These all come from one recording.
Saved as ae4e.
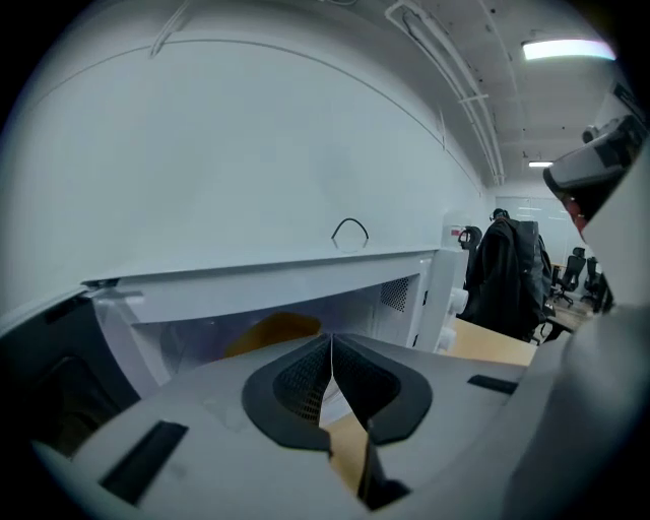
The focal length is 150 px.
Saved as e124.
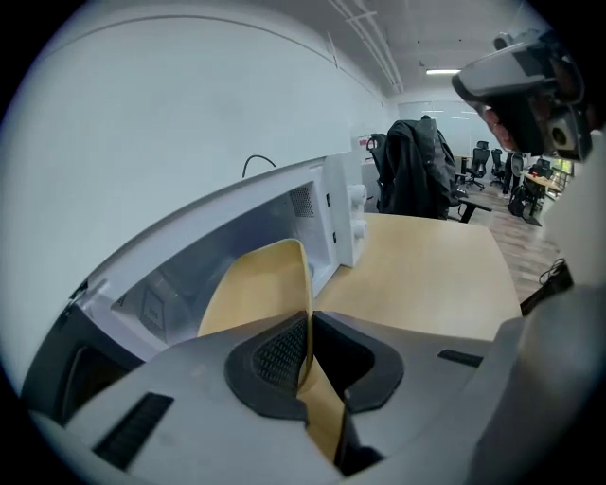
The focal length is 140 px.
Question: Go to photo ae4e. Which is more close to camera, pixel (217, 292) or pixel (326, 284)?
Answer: Pixel (217, 292) is closer.

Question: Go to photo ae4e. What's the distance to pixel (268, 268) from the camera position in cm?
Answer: It's 9.0 cm away.

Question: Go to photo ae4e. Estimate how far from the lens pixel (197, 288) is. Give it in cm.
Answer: I'd estimate 7.1 cm.

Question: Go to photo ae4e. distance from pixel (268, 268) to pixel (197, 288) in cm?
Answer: They're about 4.3 cm apart.

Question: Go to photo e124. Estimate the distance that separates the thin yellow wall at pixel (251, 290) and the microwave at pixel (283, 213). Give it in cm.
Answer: Looks like 17.5 cm.

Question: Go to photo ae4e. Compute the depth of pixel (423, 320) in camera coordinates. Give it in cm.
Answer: Roughly 21.0 cm.

